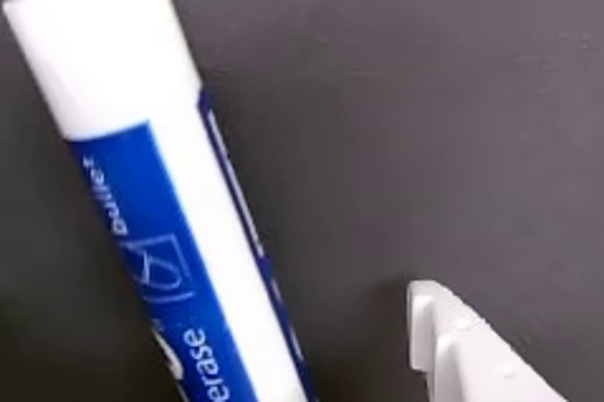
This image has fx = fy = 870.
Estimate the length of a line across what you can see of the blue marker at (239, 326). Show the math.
Real size: about 1.6 cm
Edges: (168, 359), (281, 308)
Apparent size = sqrt((281 - 168)^2 + (359 - 308)^2) = 124 px
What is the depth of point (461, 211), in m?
0.125
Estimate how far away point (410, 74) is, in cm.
11.9
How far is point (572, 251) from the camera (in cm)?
12.7
